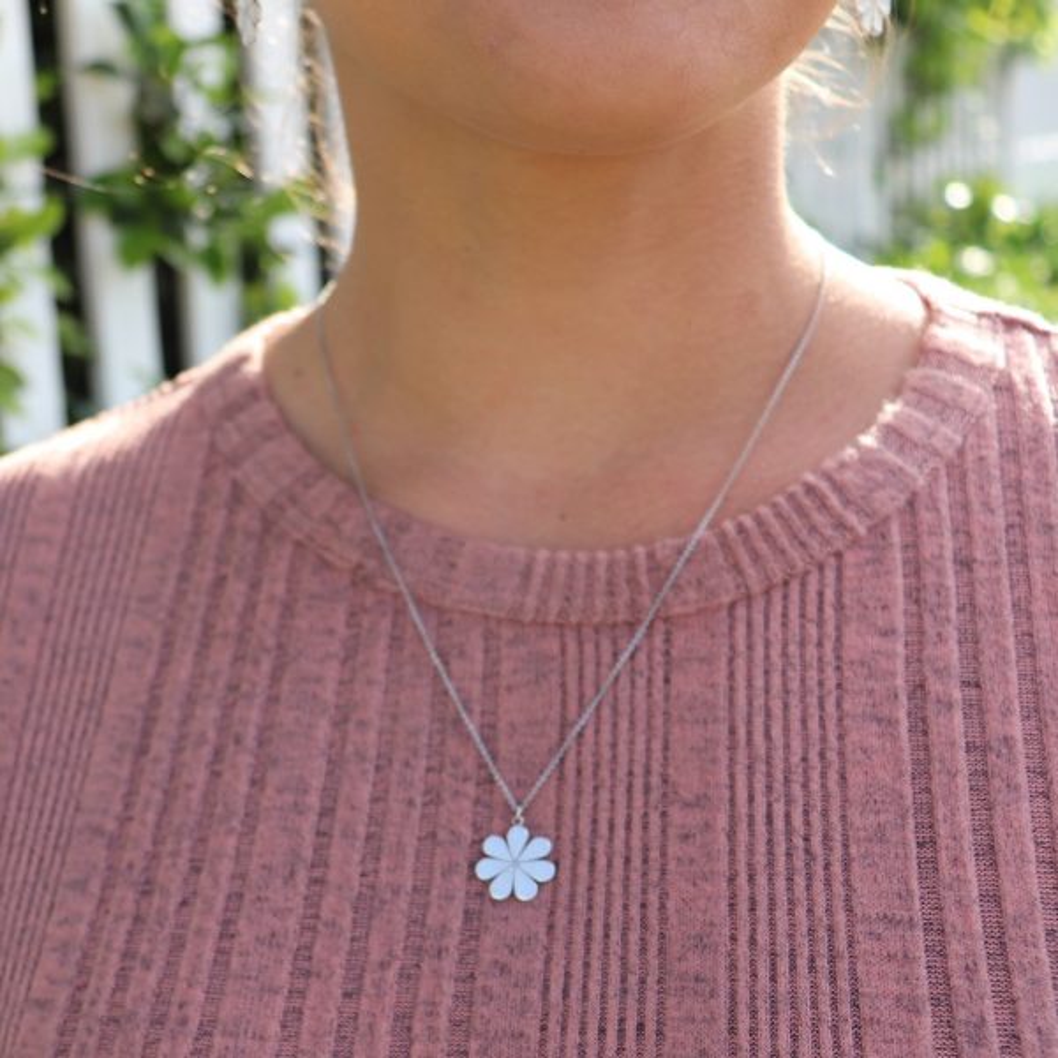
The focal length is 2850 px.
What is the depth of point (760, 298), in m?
0.754
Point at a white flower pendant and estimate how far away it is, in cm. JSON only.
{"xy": [515, 864], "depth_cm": 70.7}
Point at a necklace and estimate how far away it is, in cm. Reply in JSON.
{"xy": [517, 845], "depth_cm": 70.8}
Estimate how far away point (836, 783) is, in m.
0.691
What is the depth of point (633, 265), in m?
0.745
